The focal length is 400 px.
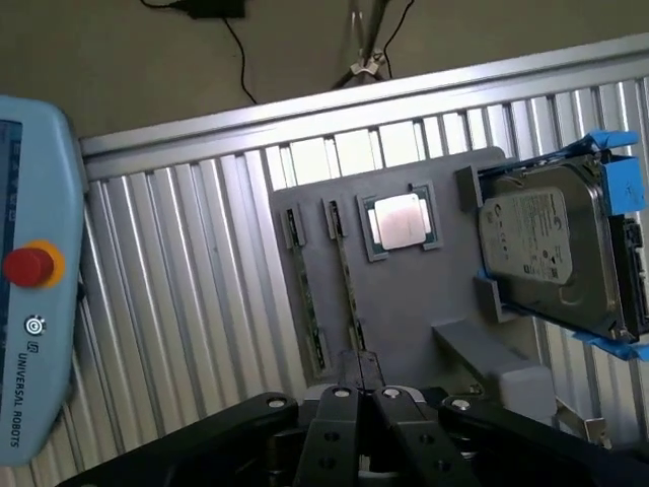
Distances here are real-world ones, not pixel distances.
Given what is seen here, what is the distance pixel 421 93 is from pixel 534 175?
5.67 inches

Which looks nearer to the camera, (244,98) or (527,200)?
(527,200)

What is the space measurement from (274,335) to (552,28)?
1.303 metres

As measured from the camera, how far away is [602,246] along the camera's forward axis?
203mm

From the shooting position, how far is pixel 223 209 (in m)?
0.350

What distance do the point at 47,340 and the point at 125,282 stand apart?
0.072 meters

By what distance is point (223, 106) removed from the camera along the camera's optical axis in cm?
114.2

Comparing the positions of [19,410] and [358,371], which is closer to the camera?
[358,371]

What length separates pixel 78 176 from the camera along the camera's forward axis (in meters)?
0.306

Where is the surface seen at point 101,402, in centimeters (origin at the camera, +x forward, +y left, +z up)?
(35.5, 19.9, -13.9)

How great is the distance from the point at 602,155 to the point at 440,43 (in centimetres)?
112.8

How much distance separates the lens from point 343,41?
1.137 metres

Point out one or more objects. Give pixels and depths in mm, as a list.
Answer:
- ram (347, 280): 344 mm

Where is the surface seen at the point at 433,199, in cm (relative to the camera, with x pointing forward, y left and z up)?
(33.2, -9.1, 4.1)

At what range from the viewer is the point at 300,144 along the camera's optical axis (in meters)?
0.347

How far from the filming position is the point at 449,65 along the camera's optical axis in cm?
115.9

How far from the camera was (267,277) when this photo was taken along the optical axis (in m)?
0.354
